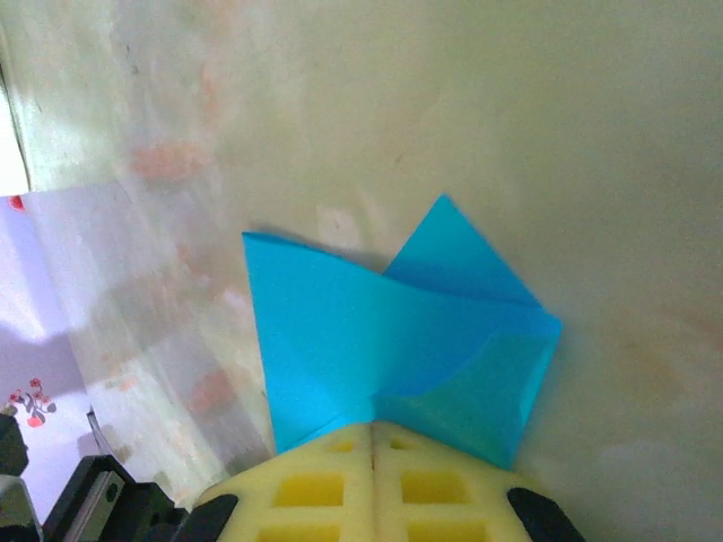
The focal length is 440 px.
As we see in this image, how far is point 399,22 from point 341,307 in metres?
0.052

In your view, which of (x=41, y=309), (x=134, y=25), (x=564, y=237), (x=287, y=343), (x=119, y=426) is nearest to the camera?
(x=564, y=237)

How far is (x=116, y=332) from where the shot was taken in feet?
0.958

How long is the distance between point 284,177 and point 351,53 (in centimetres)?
3.3

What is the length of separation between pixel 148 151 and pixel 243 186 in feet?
0.217

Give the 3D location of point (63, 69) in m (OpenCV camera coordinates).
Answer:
(-0.144, -0.097, 0.208)

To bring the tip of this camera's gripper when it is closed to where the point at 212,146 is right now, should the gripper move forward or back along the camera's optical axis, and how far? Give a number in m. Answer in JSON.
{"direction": "forward", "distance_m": 0.023}

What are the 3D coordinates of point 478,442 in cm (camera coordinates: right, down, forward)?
(1.9, 2.9, 7.4)

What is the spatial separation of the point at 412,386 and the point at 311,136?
0.051 meters

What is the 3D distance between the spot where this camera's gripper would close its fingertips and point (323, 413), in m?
0.020

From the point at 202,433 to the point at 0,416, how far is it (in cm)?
10.5

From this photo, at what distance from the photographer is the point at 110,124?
17.8cm

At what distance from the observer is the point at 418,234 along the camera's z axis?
2.81 inches

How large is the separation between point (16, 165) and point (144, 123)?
1.162 feet

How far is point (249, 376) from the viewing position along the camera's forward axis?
141mm

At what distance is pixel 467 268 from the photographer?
66mm

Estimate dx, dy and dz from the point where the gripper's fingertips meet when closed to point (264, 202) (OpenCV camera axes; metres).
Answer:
(-0.025, -0.053, 0.012)

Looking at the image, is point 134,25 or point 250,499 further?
point 134,25

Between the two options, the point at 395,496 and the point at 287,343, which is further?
the point at 287,343

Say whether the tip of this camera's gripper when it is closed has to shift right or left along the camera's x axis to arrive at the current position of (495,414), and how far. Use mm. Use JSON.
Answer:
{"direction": "right", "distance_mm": 19}

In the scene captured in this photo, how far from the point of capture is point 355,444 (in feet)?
0.263

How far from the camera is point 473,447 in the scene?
0.245 ft

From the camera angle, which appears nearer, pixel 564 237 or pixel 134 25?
pixel 564 237

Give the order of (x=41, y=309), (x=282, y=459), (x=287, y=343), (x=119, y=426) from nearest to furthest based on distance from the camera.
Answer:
(x=282, y=459)
(x=287, y=343)
(x=119, y=426)
(x=41, y=309)

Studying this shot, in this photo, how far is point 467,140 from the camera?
0.060 m

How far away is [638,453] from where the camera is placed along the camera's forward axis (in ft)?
0.180

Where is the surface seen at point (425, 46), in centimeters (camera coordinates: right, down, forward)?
(0.8, -3.1, 6.1)
